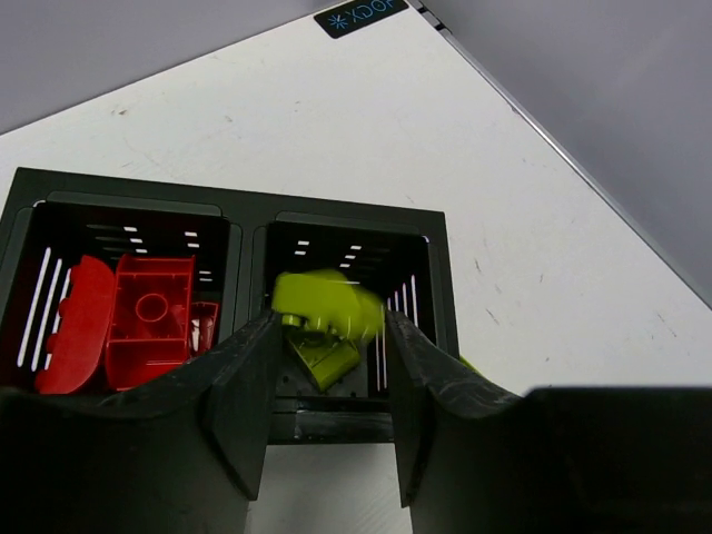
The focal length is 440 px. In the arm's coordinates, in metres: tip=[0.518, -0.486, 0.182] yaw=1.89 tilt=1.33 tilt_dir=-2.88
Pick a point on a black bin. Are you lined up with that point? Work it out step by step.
Black bin: at (246, 238)
Going straight down, the gripper lands at: (281, 394)
Offset right in the image ≈ -0.032 m
Offset up in the image ≈ 0.043 m
Image right, in the arm's axes = (cos(yaw), sin(yaw)) = (cos(1.89), sin(1.89)) = (-0.314, 0.949)
Image up, in the arm's axes = (-sin(yaw), cos(yaw)) = (-0.949, -0.314)
Move = offset right · image right + offset up · image up = -0.032 · (-0.314, 0.949) + 0.043 · (-0.949, -0.314) = (-0.031, -0.044) m
Goal = tip + move = (0.518, -0.486) + (-0.031, -0.044) = (0.487, -0.530) m
Length of the move = √((-0.031)² + (-0.044)²) = 0.054 m
Lined up (within 0.02 m)? 0.054 ≥ 0.02, so no
